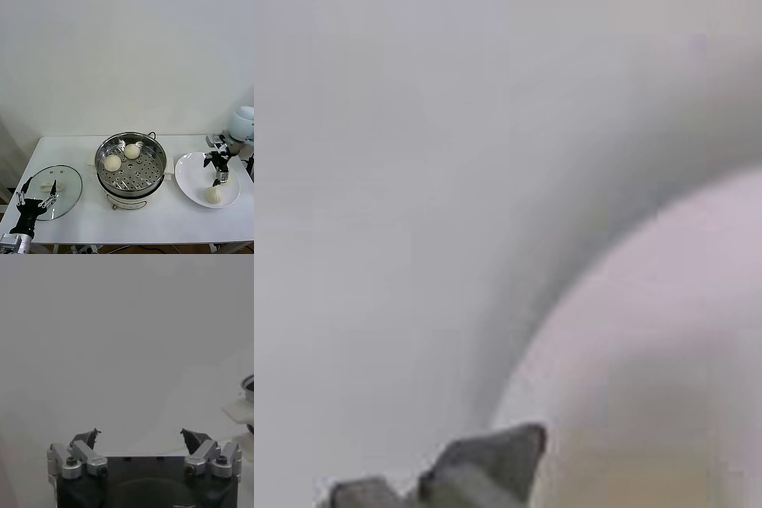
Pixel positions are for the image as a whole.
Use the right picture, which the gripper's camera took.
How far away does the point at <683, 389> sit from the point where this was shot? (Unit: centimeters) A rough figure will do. 40 cm
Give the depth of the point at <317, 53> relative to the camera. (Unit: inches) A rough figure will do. 17 in
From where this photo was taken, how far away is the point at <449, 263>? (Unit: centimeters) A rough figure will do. 43 cm
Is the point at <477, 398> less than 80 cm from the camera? yes
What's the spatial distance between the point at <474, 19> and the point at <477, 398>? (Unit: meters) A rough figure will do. 0.15 m
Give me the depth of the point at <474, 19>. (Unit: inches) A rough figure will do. 17 in
